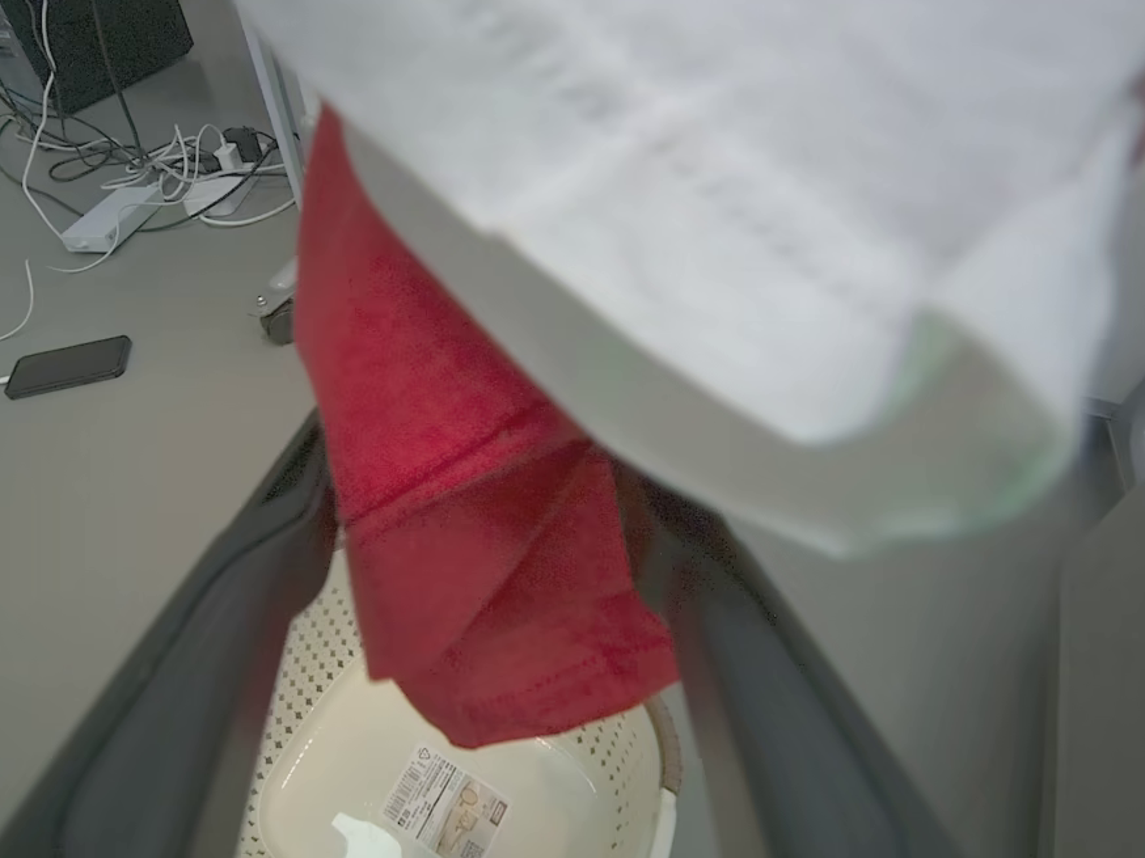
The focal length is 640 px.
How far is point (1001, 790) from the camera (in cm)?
44.8
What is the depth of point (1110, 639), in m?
0.352
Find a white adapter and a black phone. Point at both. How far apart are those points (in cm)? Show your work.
White adapter: at (93, 236), depth ≈ 111.0 cm
Black phone: at (70, 367), depth ≈ 88.4 cm
Difference across the image ≈ 26.2 cm
Depth difference = 111.0 − 88.4 = 22.6 cm
Straight-line distance = √(difference across the image² + depth difference²) = √(26.2² + 22.6²) = 34.6 cm
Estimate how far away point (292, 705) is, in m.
0.502
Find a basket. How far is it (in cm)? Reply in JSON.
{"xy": [372, 793], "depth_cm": 47.7}
